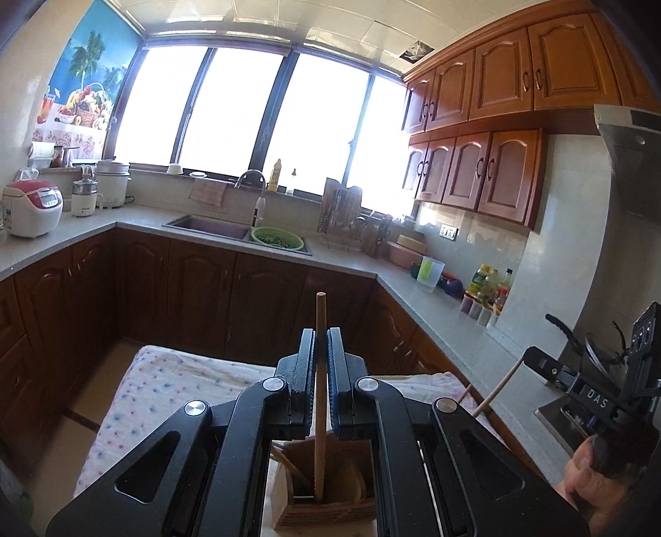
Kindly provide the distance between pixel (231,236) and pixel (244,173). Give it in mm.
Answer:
444 millimetres
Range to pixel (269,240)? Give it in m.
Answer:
1.391 metres
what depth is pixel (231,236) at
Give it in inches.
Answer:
57.3 inches
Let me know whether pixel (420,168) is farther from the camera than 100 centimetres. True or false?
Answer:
True
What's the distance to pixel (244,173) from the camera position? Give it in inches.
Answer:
60.8 inches
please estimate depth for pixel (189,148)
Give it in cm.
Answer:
162.2 centimetres
